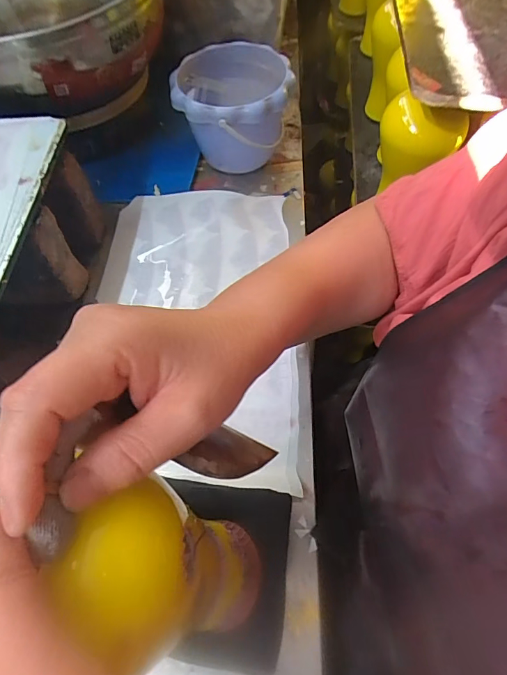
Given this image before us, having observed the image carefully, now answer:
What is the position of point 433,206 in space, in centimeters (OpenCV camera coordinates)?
(12.1, -8.8, 27.5)

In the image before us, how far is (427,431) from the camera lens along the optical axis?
0.724ft

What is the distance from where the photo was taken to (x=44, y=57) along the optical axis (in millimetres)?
438

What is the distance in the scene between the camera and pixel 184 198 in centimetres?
56.0

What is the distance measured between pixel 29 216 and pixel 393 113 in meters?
0.44

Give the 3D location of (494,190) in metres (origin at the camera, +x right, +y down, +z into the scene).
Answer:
(0.134, -0.082, 0.227)

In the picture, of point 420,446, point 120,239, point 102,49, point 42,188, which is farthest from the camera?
point 120,239

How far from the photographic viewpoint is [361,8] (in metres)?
1.08

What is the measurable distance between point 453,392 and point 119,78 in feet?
1.76

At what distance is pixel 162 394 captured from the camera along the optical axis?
168 mm

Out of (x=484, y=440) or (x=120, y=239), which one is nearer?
(x=484, y=440)

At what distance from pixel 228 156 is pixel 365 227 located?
0.33 meters

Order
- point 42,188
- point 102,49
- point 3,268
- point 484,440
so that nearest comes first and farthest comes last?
point 484,440, point 3,268, point 42,188, point 102,49

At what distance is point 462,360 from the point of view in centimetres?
20.5

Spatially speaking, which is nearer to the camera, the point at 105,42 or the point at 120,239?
the point at 105,42

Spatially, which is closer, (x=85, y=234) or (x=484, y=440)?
(x=484, y=440)

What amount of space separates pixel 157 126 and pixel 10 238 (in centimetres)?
37.8

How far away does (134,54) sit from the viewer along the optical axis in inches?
19.39

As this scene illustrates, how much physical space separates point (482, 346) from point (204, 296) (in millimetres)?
343

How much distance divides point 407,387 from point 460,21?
0.49 meters

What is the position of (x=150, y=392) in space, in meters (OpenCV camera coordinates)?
(-0.043, 0.023, 0.170)

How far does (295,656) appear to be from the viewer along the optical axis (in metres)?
0.32

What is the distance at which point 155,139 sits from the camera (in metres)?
0.65
